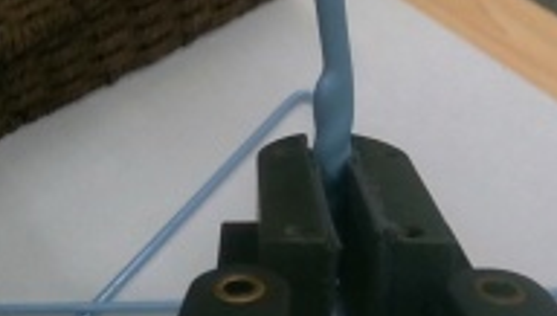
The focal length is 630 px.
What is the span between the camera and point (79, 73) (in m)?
0.319

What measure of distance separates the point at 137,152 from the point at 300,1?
150 millimetres

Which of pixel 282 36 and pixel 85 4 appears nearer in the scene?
pixel 85 4

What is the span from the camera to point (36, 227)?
28.7 cm

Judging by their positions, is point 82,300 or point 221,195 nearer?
point 82,300

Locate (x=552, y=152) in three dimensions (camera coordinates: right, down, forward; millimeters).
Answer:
(149, -3, 344)

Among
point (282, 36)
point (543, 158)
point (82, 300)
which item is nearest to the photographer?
point (82, 300)

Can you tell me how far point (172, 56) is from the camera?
35.8 cm

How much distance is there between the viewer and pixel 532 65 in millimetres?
414

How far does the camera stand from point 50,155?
0.311 metres

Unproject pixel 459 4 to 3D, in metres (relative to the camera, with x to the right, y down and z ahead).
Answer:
(0.126, -0.107, 0.441)

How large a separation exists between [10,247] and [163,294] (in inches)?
2.86

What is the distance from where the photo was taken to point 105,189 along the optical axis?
0.302 metres

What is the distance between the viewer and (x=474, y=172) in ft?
1.086

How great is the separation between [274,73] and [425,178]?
102mm

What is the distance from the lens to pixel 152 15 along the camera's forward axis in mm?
331

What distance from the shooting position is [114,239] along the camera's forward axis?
288 mm

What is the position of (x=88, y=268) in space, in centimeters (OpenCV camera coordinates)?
(-8.4, 4.9, 27.8)

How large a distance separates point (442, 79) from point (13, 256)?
24.8cm

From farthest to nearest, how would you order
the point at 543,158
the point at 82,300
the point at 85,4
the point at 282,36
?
the point at 282,36
the point at 543,158
the point at 85,4
the point at 82,300

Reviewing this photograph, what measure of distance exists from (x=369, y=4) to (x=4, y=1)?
0.226 meters
